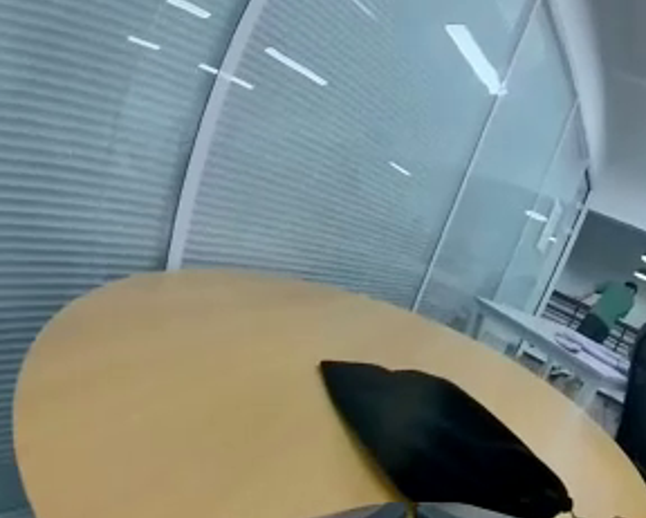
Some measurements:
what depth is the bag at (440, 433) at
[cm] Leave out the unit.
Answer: 33.1
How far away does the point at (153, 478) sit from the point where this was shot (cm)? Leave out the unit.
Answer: 21.7
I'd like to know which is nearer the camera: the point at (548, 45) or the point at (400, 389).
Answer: point at (400, 389)
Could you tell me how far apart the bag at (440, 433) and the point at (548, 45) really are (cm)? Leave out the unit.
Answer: 214.9
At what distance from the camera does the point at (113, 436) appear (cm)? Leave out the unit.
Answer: 24.9
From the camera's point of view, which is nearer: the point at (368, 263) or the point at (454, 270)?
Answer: point at (368, 263)
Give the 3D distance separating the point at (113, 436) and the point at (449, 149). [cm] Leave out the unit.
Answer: 139.5
